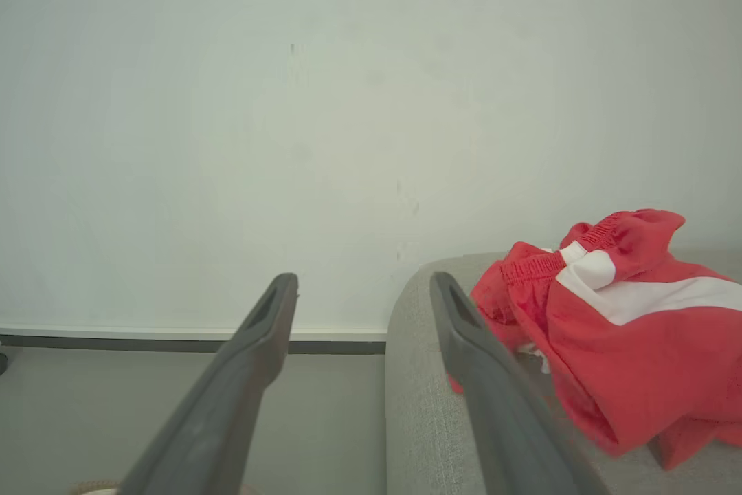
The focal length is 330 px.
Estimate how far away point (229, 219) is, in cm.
58.9
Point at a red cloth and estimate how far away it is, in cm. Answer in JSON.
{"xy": [669, 351], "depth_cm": 17.6}
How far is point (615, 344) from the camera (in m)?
0.193
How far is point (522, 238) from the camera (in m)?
0.580
